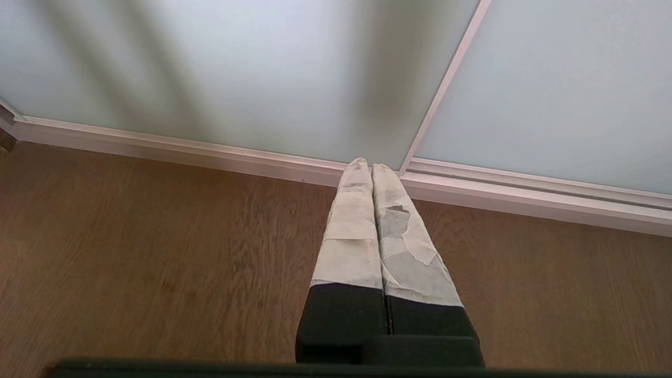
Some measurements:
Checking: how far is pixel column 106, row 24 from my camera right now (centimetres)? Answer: 44.7 centimetres
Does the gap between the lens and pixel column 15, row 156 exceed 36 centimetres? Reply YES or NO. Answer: YES
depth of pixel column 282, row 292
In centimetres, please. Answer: 65.4 centimetres
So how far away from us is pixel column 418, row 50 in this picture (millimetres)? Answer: 427 millimetres
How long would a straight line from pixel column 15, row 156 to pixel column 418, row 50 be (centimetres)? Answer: 86.4 centimetres
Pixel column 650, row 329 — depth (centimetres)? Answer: 69.7 centimetres
